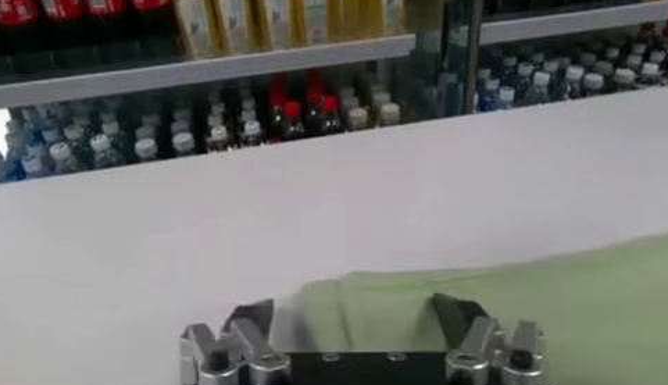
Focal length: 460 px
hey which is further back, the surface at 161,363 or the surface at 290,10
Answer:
The surface at 290,10.
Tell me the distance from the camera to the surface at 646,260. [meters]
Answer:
Depth: 0.25 m.
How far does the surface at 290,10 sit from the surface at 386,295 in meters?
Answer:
Looks like 0.72 m.
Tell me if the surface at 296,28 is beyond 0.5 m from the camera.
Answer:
Yes
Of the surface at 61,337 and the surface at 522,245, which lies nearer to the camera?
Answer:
Pretty sure it's the surface at 61,337.
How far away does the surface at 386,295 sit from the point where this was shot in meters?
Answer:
Roughly 0.24 m from the viewpoint.
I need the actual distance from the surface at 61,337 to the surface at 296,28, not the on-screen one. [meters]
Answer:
Somewhere around 0.75 m.
